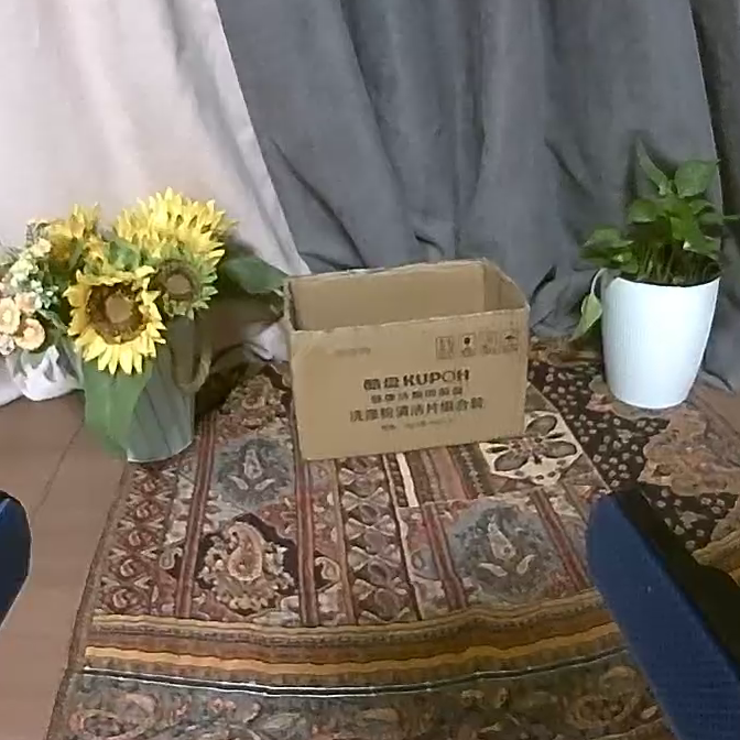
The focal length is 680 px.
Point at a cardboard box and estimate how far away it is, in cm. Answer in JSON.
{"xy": [415, 356], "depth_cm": 62.6}
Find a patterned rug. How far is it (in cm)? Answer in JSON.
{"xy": [355, 689], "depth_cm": 41.1}
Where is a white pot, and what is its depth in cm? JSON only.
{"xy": [654, 326], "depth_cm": 64.1}
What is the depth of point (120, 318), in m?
0.577
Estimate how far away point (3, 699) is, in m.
0.406
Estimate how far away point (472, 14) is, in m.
0.665
